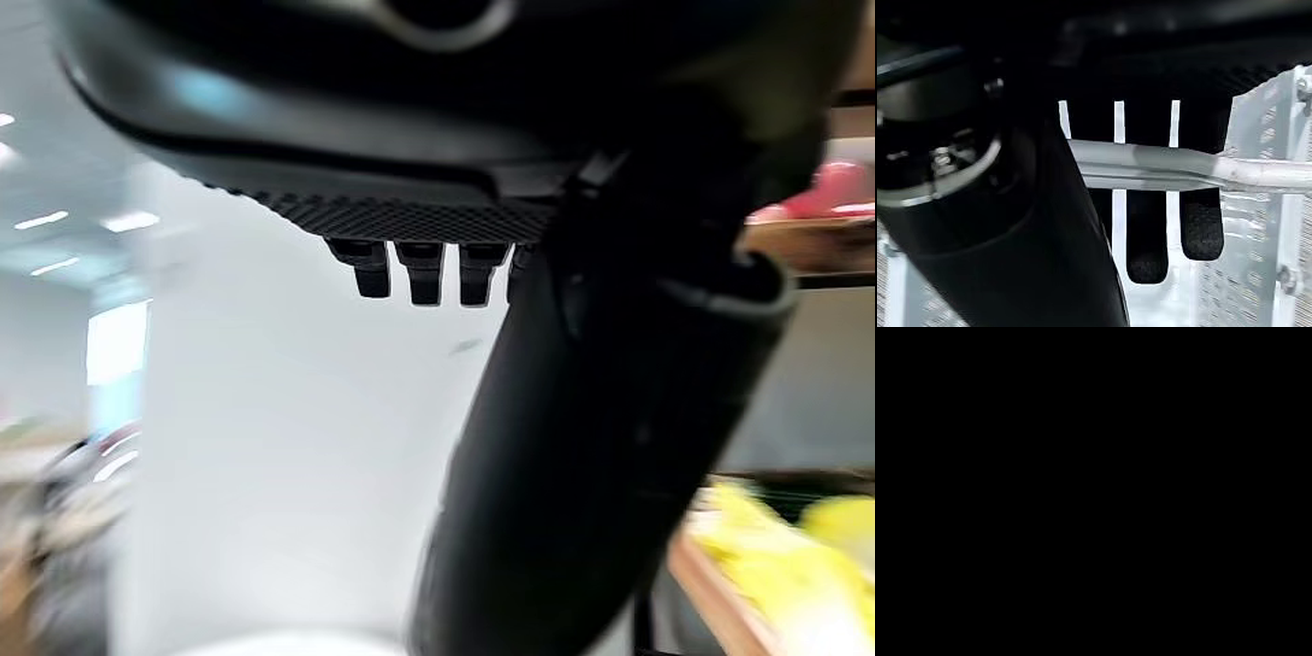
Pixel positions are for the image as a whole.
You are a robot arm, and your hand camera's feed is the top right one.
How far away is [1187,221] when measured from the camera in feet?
0.420

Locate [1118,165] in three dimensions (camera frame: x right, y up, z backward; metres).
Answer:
(0.007, -0.001, -0.109)

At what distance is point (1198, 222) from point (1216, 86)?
59 mm

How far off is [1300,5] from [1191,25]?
0.015m

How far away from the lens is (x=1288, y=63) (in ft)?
0.219

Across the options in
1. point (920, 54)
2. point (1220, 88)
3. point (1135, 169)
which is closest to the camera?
point (920, 54)

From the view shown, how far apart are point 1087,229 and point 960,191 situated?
26mm

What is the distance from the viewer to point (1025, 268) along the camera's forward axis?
2.37 inches

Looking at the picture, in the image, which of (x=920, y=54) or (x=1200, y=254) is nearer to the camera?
(x=920, y=54)

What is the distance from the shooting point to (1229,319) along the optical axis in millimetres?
309

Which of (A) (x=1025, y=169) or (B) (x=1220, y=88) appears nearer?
(A) (x=1025, y=169)

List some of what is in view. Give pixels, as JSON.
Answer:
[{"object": "handle", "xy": [1304, 172]}]

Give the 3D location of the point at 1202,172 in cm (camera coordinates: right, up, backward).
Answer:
(3.4, -0.3, -11.3)

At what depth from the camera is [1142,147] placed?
4.37 inches

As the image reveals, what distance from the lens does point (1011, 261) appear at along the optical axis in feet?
0.192

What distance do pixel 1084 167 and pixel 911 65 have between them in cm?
6.1

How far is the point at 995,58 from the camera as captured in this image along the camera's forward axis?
0.185 ft

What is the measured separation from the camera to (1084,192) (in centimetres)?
7.2
